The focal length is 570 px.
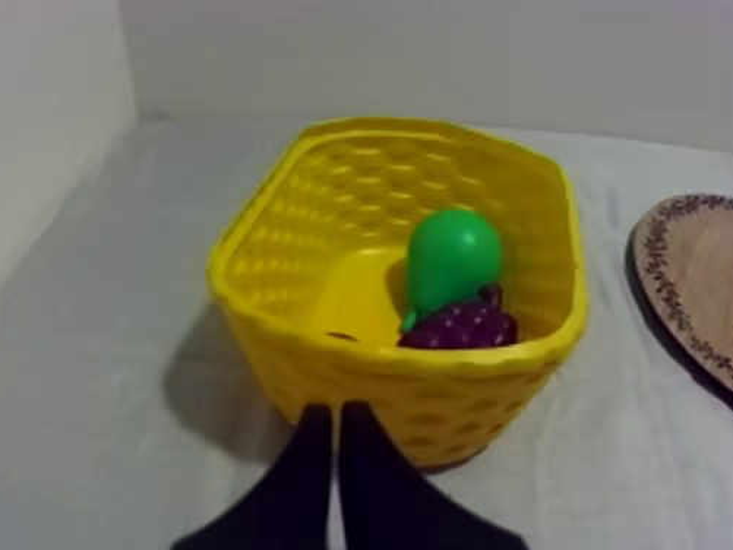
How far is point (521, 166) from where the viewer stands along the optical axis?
0.368 m

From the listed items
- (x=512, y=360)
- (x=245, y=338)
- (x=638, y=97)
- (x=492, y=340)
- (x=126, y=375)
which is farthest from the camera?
(x=638, y=97)

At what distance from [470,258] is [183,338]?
8.05 inches

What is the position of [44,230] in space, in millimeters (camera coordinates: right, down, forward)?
(-313, -45, 488)

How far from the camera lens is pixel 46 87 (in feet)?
1.538

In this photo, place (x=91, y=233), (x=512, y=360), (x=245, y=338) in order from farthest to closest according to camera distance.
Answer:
(x=91, y=233)
(x=245, y=338)
(x=512, y=360)

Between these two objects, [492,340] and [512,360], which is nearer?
[512,360]

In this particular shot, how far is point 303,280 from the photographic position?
37.2 centimetres

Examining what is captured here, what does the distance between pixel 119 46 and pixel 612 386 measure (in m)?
0.639

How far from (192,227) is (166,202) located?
5.9 centimetres

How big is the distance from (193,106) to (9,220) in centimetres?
30.0

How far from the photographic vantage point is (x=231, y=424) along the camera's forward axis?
1.071 feet

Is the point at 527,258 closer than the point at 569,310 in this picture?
No

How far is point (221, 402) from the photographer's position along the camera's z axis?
33.9 cm

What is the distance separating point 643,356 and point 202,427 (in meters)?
0.298

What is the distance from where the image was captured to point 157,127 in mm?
658

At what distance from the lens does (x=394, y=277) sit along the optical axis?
16.57 inches

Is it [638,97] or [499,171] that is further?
[638,97]

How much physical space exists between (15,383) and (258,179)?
1.006 feet

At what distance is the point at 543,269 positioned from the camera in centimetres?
32.8

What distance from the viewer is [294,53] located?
621mm

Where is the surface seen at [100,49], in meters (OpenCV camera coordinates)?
(-0.301, -0.263, 0.561)

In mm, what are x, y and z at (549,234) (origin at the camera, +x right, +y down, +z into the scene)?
(111, -24, 330)
